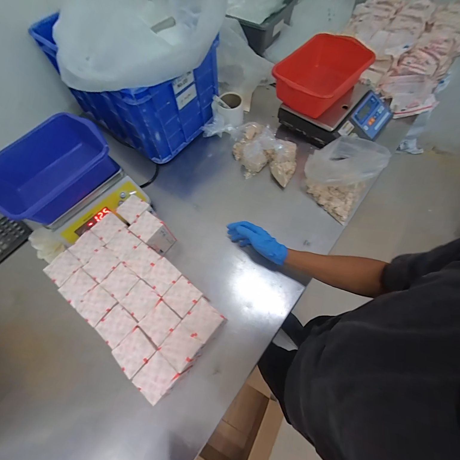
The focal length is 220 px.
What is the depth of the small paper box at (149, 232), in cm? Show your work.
Opposite edges: (137, 218), (172, 246)
Real span ≈ 12.1 cm
Span in pixels = √((172 - 137)² + (246 - 218)²) = 45 px
Depth = focal length × real span / span in pixels = 220 × 12.1 / 45 = 59.2 cm
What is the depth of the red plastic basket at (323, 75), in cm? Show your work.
Opposite edges: (284, 105), (357, 39)
Real span ≈ 32.7 cm
Span in pixels = √((357 - 284)² + (105 - 39)²) = 98 px
Depth = focal length × real span / span in pixels = 220 × 32.7 / 98 = 73.4 cm
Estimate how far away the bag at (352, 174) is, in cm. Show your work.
Opposite edges: (376, 142), (327, 212)
Real span ≈ 24.9 cm
Span in pixels = √((376 - 327)² + (212 - 142)²) = 85 px
Depth = focal length × real span / span in pixels = 220 × 24.9 / 85 = 64.4 cm
